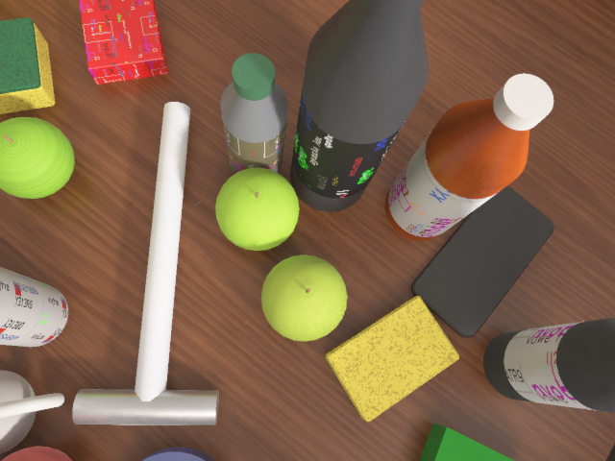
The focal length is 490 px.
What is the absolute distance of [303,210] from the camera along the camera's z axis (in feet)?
1.536

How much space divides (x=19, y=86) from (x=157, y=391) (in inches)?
11.56

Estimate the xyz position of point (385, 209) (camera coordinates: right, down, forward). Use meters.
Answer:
(0.076, -0.020, 0.473)

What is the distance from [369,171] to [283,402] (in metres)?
0.210

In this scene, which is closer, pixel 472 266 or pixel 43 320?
pixel 43 320

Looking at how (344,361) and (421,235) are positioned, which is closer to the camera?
(344,361)

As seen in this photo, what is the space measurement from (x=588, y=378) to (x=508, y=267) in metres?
0.168

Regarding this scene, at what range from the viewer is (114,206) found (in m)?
0.453

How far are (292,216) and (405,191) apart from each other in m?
0.097

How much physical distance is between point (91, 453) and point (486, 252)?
0.387 m

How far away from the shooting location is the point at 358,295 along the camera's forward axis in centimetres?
45.1

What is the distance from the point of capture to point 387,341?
41.7 cm

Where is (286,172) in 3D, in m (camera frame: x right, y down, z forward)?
(-0.020, -0.057, 0.477)

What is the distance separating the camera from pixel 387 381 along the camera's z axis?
16.08 inches

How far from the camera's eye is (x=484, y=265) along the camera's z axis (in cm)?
46.1

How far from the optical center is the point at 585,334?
316 mm

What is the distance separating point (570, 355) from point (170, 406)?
29.4 centimetres

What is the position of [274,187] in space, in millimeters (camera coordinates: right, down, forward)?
(-27, -35, 404)

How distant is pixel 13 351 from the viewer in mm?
412

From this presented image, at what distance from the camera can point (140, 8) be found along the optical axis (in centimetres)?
48.0
